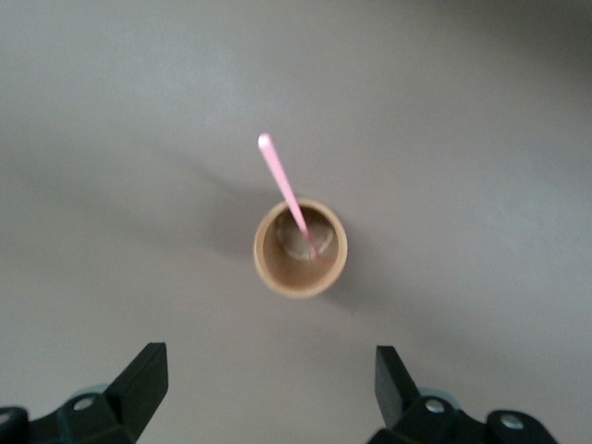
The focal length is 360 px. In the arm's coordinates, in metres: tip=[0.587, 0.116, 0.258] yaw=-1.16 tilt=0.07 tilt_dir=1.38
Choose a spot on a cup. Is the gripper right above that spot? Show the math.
Cup: at (289, 268)
Spot straight below the gripper: (299, 258)
Error right in the picture ≈ -0.010 m
Error up in the picture ≈ -0.005 m
Picture right, in the arm's axes = (cos(yaw), sin(yaw)) = (cos(-1.16), sin(-1.16)) = (0.399, -0.917)
Picture up, in the arm's axes = (-sin(yaw), cos(yaw)) = (0.917, 0.399)
Move = error right * picture right + error up * picture up = -0.010 * (0.399, -0.917) + (-0.005) * (0.917, 0.399) = (-0.009, 0.007) m
Target = tip + move = (0.587, 0.116) + (-0.009, 0.007) = (0.578, 0.123) m
Distance to move = sqrt((-0.009)^2 + 0.007^2) = 0.011 m
Lined up (within 0.02 m)? 0.011 < 0.02, so yes
